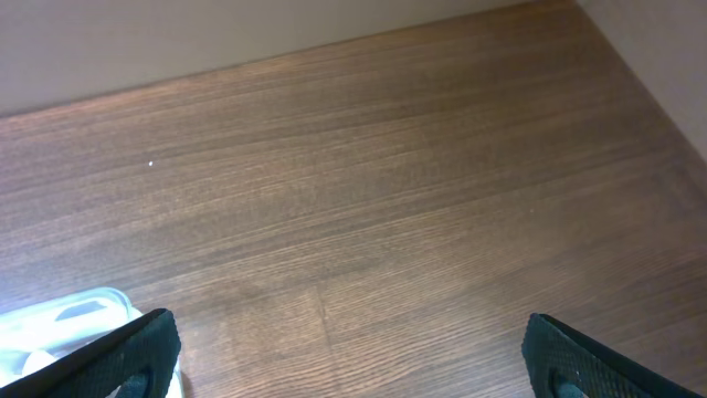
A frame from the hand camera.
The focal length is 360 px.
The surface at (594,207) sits 399 mm from the camera.
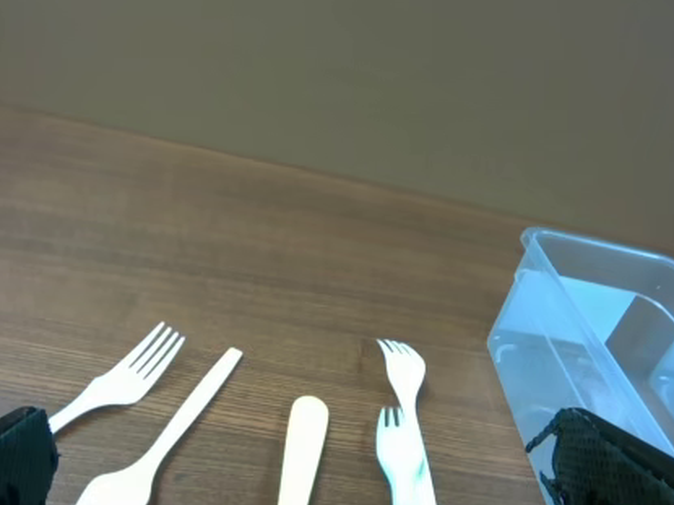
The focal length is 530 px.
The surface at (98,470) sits 252 mm from the camera.
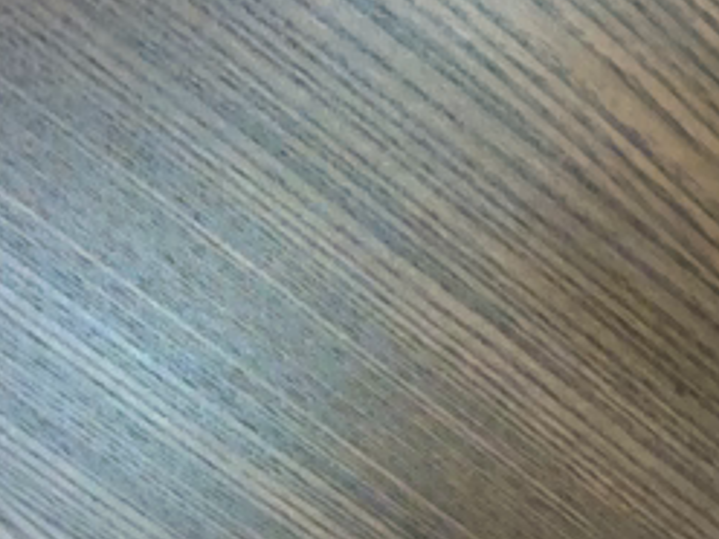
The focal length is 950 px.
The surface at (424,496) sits 162 mm from the camera.
